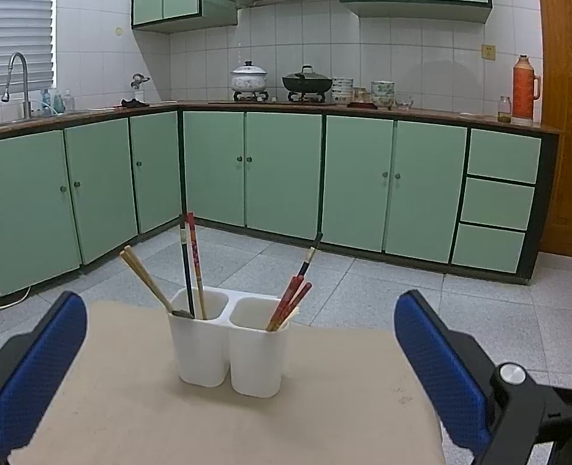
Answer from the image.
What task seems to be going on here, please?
Possibly sorting or handling chopsticks
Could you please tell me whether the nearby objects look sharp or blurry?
Fairly sharp
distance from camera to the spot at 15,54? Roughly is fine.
Its depth is about 4 feet.
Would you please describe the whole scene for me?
The view shows a kitchen with green cabinets, a dark-edged counter and white tiled walls. In the foreground, a white two-compartment holder with several chopsticks stands on a beige surface, between two blue gripper fingers. Pots, stacked bowls and a red flask sit on the counter behind.
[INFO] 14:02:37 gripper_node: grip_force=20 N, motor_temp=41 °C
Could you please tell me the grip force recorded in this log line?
20 N
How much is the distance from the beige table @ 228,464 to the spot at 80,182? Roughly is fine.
About 5 feet.
